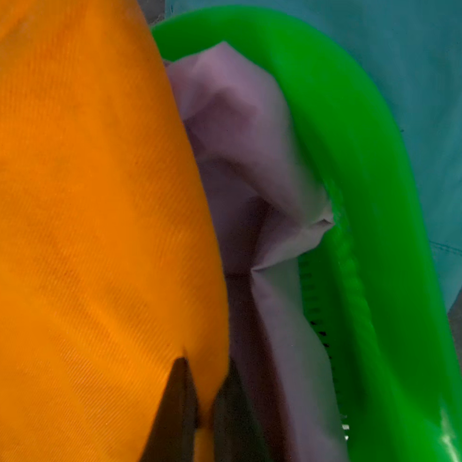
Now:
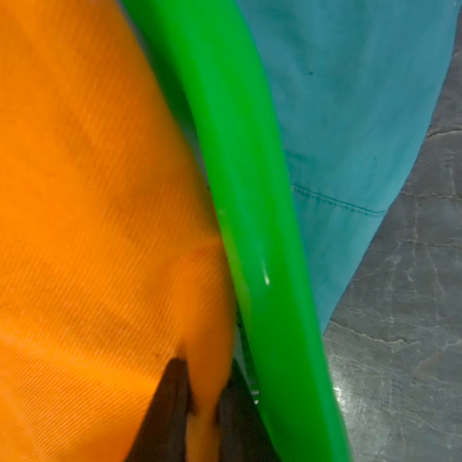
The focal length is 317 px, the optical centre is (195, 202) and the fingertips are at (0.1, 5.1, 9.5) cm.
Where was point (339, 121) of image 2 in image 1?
[432, 170]
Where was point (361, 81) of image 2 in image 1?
[451, 138]
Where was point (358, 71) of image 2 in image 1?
[447, 130]
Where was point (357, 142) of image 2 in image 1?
[450, 189]
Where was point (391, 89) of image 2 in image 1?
out of view
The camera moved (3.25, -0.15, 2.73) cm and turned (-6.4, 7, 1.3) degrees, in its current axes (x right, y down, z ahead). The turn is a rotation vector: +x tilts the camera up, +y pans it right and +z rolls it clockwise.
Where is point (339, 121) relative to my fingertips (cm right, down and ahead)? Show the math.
Same point in image 1: (432, 170)
Lens distortion: small
Corrected for the turn = (432, 170) rotated by (6.4, -7, -1.3) degrees = (379, 133)
Shift in x = 379 − 339 = 40 px
Pixels from centre = 379 − 195 = 184 px
Depth = (focal length × move right − pixels from centre × move ahead) / shift = (317 × 3.25 − 184 × 2.73) / 40 = (1030.25 − 502.32) / 40 = 527.93 / 40 = 13.2 cm
Right of the camera ≈ 6.0 cm
Down from the camera ≈ -3.1 cm
From the fingertips = (right, down, depth) − fingertips = (6.0, -3.1, 13.2) − (0.1, 5.1, 9.5) = (5.9, -8.2, 3.7) cm
Between the fingers? no
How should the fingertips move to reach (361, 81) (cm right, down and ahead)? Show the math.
Same point in image 1: (451, 138)
Lens distortion: small
Corrected for the turn = (451, 138) rotated by (6.4, -7, -1.3) degrees = (397, 102)
Shift in x = 397 − 361 = 36 px
Pixels from centre = 397 − 195 = 202 px
Depth = (focal length × move right − pixels from centre × move ahead) / shift = (317 × 3.25 − 202 × 2.73) / 36 = (1030.25 − 551.46) / 36 = 478.79 / 36 = 13.3 cm
Right of the camera ≈ 7.0 cm
Down from the camera ≈ -4.7 cm
From the fingertips = (right, down, depth) − fingertips = (7.0, -4.7, 13.3) − (0.1, 5.1, 9.5) = (6.9, -9.8, 3.8) cm
Between the fingers? no
